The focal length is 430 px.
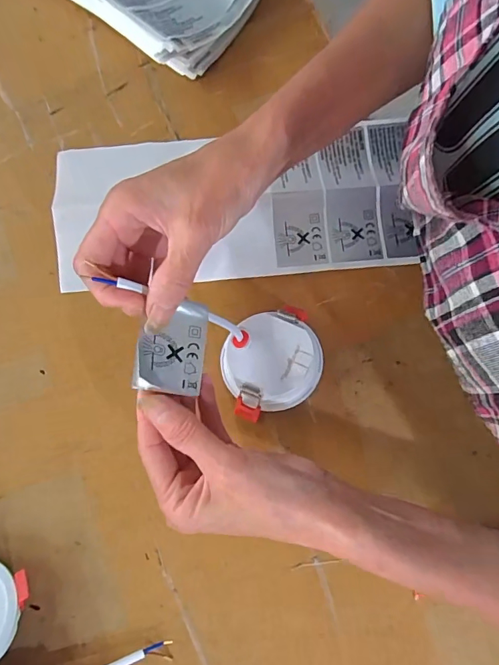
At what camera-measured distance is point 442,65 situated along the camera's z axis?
0.737ft

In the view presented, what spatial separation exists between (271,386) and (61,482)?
0.167 m

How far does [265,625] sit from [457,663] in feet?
0.419

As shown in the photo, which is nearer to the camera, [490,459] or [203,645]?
[203,645]

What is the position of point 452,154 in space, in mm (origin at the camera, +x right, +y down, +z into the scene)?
(101, -88, 231)

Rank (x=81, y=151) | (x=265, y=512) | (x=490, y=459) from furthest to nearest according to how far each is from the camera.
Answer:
(x=81, y=151) > (x=490, y=459) > (x=265, y=512)

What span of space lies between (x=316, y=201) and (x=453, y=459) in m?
0.219

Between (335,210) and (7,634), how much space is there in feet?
1.211

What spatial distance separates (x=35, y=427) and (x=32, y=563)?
0.094 m

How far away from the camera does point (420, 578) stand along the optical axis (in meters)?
0.225

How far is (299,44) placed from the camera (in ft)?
1.306

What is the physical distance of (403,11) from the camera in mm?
284

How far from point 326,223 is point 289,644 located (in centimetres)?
30.5

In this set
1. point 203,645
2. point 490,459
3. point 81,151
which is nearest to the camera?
point 203,645

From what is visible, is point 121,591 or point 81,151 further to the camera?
point 81,151

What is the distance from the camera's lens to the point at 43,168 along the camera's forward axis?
1.168 feet

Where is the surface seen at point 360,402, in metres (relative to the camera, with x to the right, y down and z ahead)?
(0.080, 0.052, 0.319)

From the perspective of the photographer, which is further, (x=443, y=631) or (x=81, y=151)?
(x=81, y=151)

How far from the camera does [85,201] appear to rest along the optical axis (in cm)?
33.1

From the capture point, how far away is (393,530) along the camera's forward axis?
0.232 metres

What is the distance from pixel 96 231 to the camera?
0.764ft

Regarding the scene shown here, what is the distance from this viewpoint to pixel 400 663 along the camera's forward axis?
278 millimetres

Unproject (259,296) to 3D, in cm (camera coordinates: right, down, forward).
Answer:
(0.7, -2.7, 33.9)
